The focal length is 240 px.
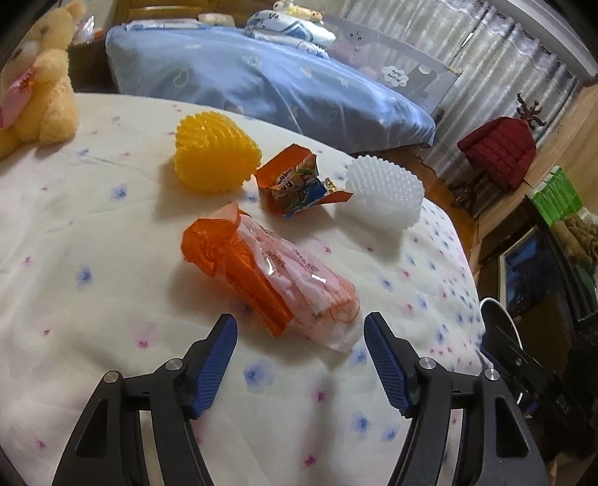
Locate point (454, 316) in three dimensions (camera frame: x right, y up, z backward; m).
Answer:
(0.170, -0.078, -0.213)

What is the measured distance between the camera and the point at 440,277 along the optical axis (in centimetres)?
24.2

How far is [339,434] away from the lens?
11.2cm

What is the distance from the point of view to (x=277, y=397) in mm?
117

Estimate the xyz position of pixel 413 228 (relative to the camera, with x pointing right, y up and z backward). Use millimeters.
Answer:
(144, 19, -278)

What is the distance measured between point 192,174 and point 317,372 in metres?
0.171

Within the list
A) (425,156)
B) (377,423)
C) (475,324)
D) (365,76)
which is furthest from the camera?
(425,156)

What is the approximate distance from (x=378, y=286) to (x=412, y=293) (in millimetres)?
41

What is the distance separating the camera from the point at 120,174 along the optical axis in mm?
170

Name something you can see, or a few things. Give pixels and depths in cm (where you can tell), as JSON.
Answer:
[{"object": "flowered bedspread", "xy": [85, 243]}, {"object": "yellow teddy bear", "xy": [39, 81]}, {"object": "orange snack packet", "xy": [297, 185], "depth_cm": 19.2}, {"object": "white foam fruit net", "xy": [385, 192]}, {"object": "blue quilt", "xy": [266, 77], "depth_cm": 38.1}, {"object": "yellow foam fruit net", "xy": [214, 154]}]

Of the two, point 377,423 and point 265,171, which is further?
point 265,171

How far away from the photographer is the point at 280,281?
0.125 metres

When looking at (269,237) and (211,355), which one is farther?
(269,237)

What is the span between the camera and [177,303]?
0.428 ft

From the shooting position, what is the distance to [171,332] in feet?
0.388

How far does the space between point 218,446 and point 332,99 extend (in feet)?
2.159

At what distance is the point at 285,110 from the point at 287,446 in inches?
20.32

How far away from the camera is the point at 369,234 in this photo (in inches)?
9.25
